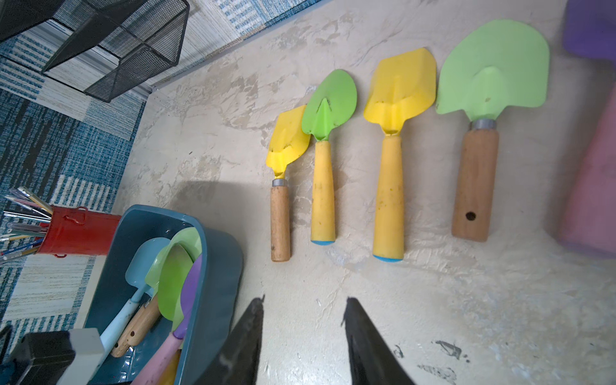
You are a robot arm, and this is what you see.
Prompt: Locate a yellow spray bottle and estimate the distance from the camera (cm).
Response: I don't see the yellow spray bottle anywhere in the frame.

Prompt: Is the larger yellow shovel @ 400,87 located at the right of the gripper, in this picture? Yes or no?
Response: yes

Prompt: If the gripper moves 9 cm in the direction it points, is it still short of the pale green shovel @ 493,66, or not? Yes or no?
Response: yes

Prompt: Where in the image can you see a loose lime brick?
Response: I'd need a view that shows the loose lime brick, and this one doesn't.

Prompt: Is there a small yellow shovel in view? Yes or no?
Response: yes

